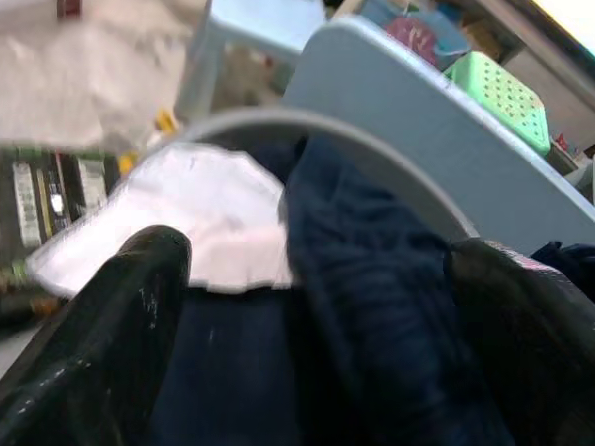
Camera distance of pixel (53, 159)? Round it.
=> 62 centimeters
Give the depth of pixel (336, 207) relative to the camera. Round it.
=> 23 centimeters
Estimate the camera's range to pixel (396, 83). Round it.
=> 34 centimeters
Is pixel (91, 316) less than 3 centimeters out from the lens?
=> no
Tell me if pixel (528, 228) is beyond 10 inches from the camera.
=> yes
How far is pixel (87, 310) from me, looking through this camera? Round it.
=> 6 centimeters
